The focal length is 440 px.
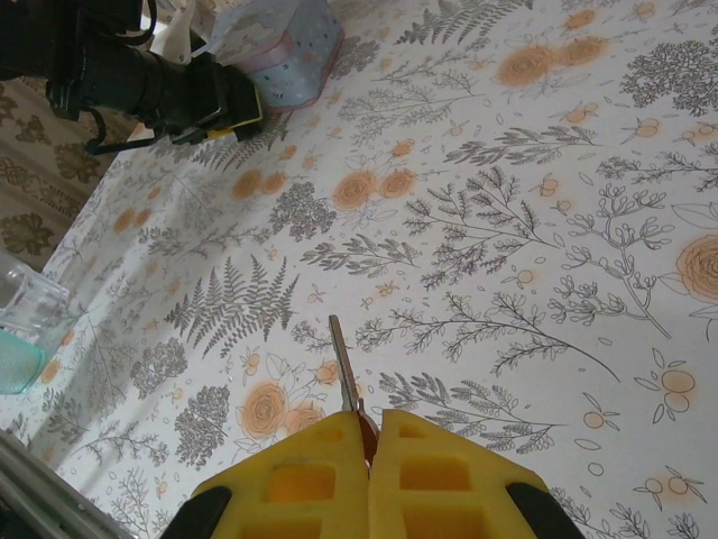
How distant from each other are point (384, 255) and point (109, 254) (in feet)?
1.302

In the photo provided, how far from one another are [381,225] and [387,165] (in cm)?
6.2

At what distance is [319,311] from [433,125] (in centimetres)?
18.6

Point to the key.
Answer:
(342, 364)

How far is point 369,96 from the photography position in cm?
44.0

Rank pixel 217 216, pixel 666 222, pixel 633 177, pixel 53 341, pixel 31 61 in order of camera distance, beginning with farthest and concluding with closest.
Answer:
pixel 53 341 → pixel 217 216 → pixel 31 61 → pixel 633 177 → pixel 666 222

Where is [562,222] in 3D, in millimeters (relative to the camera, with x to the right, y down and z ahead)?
(126, -29, 275)

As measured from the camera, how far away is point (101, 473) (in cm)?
36.5

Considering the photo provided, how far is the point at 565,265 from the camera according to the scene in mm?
260

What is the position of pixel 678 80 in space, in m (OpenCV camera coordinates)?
(0.206, -0.123, 0.283)

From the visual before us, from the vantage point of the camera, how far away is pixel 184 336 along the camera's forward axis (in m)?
0.398

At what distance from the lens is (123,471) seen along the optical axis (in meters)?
0.354

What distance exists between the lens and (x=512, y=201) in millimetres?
300

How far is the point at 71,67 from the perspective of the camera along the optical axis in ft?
1.046

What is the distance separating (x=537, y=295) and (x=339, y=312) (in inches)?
5.48

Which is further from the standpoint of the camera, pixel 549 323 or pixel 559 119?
pixel 559 119

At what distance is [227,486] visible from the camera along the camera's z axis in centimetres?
6.5

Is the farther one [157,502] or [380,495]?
[157,502]
